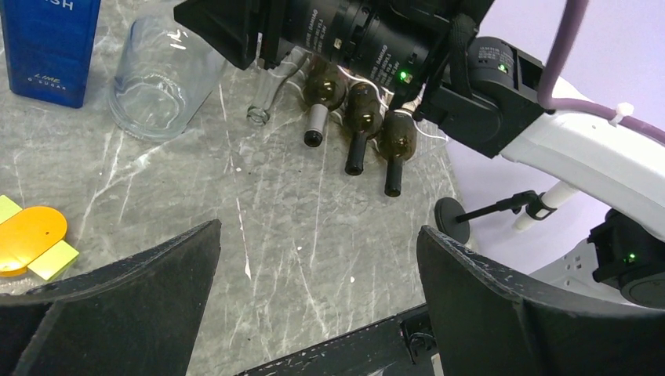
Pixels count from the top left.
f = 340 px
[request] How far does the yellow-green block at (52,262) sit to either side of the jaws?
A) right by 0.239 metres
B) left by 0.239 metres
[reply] B
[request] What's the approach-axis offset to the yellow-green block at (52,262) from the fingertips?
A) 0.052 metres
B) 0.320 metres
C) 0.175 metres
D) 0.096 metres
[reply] A
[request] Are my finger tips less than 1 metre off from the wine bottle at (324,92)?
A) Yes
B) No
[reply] A
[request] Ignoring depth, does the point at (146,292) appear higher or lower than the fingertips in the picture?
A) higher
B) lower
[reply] B
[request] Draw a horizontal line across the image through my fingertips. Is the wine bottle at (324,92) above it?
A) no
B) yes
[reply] B
